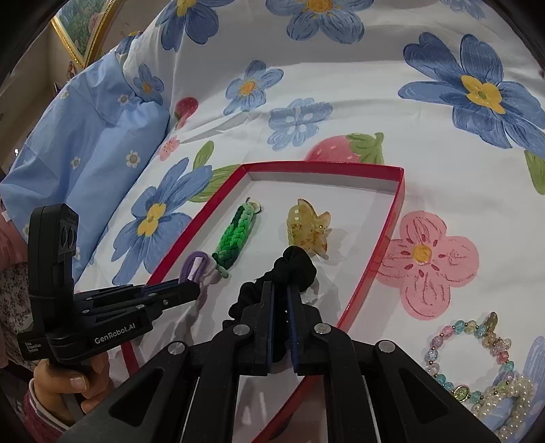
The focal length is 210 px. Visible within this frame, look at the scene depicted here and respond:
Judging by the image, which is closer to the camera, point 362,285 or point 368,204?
point 362,285

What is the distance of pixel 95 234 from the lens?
17.32 inches

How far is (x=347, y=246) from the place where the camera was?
0.158 meters

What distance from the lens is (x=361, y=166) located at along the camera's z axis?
6.66 inches

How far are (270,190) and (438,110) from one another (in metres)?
0.245

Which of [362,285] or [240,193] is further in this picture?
[240,193]

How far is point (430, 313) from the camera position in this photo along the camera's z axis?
3.79 inches

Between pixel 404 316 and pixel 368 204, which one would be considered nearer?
pixel 404 316

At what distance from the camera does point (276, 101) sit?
0.330 meters

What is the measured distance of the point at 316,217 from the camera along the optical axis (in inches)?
6.24

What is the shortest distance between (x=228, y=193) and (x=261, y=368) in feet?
0.792

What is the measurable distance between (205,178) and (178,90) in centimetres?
36.5

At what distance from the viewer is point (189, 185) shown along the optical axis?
0.344m

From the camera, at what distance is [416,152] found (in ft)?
0.541

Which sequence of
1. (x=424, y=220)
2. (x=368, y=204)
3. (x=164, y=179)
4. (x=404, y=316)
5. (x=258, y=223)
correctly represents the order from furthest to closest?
(x=164, y=179) → (x=258, y=223) → (x=368, y=204) → (x=424, y=220) → (x=404, y=316)

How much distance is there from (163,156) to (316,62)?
42.6 centimetres

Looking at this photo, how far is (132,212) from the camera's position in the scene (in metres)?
0.417

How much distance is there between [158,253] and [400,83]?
1.446ft

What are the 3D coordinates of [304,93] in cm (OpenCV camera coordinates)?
(5.2, -21.6, 30.5)

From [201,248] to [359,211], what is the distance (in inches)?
7.19

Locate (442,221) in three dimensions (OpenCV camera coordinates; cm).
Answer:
(13.2, -0.2, 12.5)

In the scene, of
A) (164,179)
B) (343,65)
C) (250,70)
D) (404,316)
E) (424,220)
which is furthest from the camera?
(164,179)

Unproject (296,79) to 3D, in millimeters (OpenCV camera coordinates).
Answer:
(40, -255, 316)
